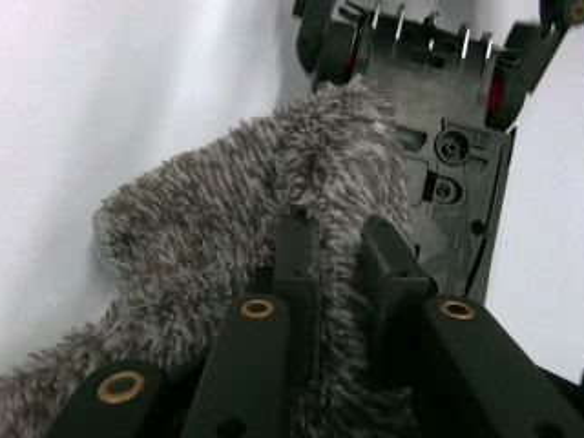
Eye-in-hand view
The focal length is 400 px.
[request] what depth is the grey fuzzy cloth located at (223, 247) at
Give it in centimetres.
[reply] approx. 10.2cm
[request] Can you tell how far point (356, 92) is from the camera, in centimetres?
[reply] approx. 10.8cm
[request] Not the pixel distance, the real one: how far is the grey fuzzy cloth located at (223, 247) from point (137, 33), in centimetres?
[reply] approx. 11.8cm
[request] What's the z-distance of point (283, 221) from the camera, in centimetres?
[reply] approx. 9.4cm
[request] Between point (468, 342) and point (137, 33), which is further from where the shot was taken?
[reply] point (137, 33)
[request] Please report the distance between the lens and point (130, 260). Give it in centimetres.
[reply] approx. 10.9cm
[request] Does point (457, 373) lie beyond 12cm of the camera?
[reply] no
